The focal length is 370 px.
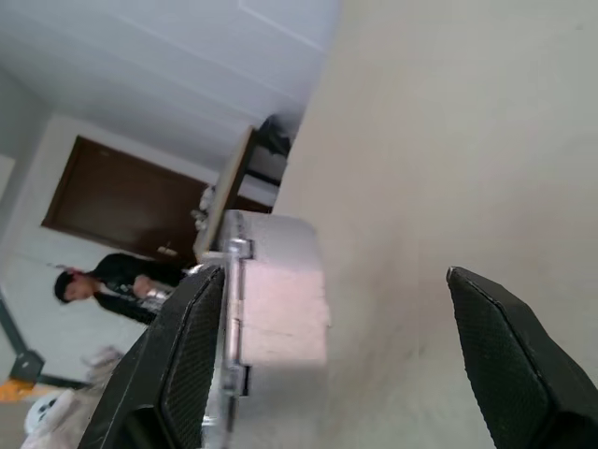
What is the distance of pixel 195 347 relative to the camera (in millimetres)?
79

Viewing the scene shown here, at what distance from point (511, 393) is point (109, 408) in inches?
3.03

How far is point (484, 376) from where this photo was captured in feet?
0.283

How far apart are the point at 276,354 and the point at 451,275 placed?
55 millimetres

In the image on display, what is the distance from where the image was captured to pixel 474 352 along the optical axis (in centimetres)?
9.3

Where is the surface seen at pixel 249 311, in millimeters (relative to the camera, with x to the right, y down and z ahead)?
(-12, 24, 99)

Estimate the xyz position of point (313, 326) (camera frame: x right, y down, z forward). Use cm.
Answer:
(0.5, 2.9, 10.3)

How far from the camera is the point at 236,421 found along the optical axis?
0.312 feet

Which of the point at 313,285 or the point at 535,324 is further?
the point at 313,285

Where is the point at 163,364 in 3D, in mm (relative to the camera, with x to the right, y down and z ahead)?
(-24, 26, 68)

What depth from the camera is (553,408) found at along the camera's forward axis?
0.062m

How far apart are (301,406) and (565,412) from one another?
6.1cm

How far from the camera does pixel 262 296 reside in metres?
0.102

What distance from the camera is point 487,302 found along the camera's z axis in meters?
0.085

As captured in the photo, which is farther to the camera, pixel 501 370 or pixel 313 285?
pixel 313 285

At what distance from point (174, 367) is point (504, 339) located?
0.221ft

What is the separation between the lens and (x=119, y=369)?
0.069 meters

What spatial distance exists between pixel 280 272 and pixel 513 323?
6.0cm

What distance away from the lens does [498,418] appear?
79mm
